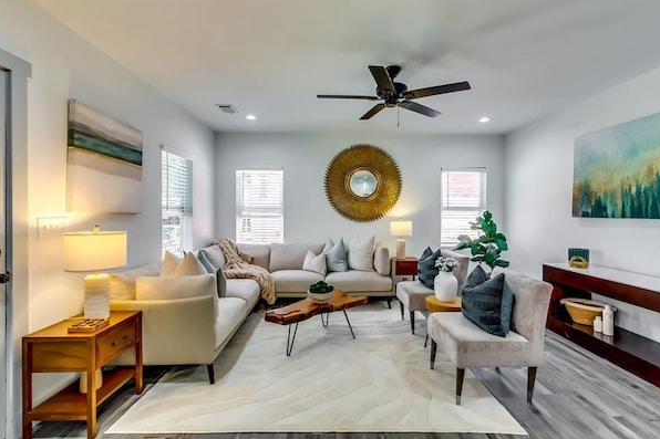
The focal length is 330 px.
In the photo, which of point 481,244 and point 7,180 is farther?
point 481,244

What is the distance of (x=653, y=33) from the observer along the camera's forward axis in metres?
2.39

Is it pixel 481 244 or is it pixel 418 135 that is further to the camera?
pixel 418 135

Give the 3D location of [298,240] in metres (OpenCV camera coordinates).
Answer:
(-0.54, 0.36, 5.63)

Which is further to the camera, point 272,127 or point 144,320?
point 272,127

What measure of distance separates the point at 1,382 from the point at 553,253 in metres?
5.54

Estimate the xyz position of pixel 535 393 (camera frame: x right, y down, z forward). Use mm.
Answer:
(1550, 1311, 2450)

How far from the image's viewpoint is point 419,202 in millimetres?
5671

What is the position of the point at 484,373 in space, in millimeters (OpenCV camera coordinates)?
(1305, 1299, 2746)

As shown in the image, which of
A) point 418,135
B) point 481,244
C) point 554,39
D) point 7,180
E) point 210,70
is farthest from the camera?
point 418,135

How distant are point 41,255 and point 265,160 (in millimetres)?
3725

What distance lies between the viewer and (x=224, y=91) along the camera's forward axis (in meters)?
3.61

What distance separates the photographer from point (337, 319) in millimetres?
4128

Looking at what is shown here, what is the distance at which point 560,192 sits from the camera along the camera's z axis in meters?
4.25

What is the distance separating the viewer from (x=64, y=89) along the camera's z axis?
2395 millimetres

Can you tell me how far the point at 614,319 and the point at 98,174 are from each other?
5007 millimetres

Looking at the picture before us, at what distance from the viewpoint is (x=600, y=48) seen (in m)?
2.60

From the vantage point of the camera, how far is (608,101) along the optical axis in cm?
349

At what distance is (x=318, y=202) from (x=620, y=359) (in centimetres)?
419

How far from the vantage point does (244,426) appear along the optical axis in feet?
6.82

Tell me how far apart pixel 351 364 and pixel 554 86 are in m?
3.52

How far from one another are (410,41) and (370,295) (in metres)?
3.23

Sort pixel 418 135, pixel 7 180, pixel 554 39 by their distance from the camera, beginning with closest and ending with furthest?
pixel 7 180 < pixel 554 39 < pixel 418 135
